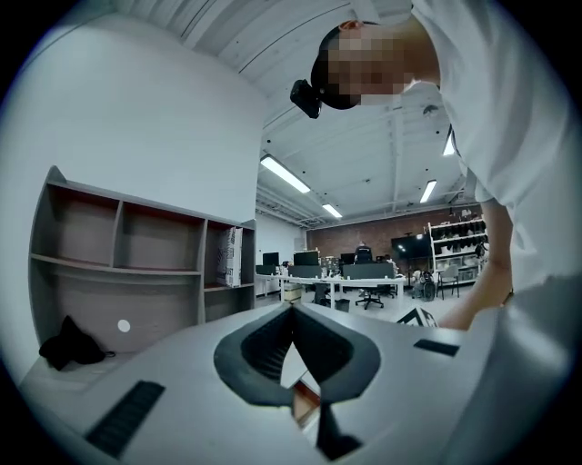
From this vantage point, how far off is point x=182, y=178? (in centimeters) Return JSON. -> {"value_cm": 52.5}
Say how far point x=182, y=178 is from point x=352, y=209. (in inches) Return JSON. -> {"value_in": 188.9}
